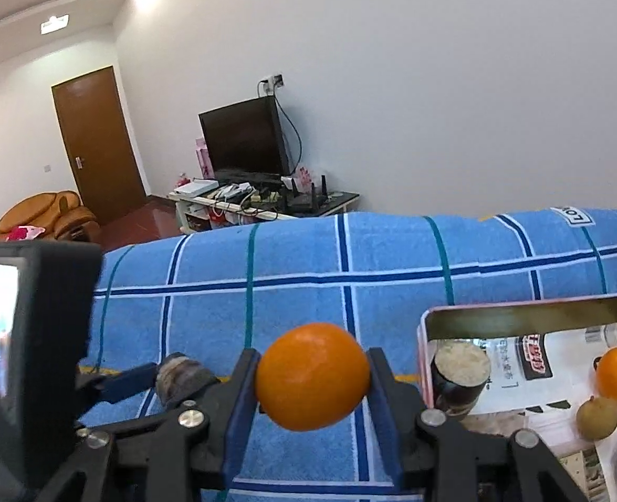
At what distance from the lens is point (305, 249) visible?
262mm

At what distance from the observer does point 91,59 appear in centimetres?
298.0

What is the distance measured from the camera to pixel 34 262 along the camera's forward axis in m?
0.070

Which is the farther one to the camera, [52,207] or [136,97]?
[136,97]

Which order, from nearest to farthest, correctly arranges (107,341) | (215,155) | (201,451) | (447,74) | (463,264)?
1. (201,451)
2. (463,264)
3. (107,341)
4. (447,74)
5. (215,155)

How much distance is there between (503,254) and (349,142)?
4.406 ft

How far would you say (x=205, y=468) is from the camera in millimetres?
57

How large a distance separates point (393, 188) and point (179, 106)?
209.7 centimetres

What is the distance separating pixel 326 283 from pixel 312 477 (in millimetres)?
143

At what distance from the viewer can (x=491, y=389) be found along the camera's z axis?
166mm

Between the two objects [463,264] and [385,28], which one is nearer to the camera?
[463,264]

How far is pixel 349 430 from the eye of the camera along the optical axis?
164mm

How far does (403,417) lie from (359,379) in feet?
0.074

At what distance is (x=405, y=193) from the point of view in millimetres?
1370

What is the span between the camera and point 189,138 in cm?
259.4

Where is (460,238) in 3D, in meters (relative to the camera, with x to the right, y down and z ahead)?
(0.122, -0.012, 0.239)

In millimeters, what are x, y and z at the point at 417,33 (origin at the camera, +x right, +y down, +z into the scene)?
(412, -846, 986)

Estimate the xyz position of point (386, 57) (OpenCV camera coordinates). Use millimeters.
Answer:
(316, -802, 1125)

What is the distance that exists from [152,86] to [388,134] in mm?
2691

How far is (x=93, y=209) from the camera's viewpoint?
3576mm

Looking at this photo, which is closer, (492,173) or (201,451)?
(201,451)

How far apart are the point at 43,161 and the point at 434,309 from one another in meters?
4.527

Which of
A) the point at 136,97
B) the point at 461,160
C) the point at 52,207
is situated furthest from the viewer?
the point at 136,97
